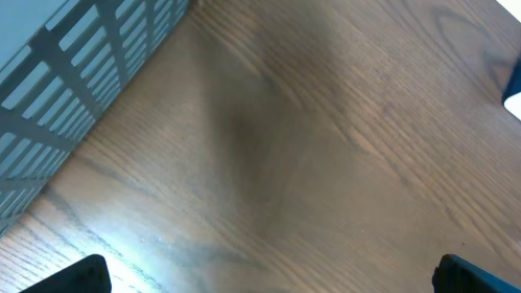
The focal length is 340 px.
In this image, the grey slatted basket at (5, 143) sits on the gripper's left.
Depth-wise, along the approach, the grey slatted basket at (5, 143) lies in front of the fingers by 9.8 centimetres.
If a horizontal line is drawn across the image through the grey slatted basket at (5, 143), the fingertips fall below it.
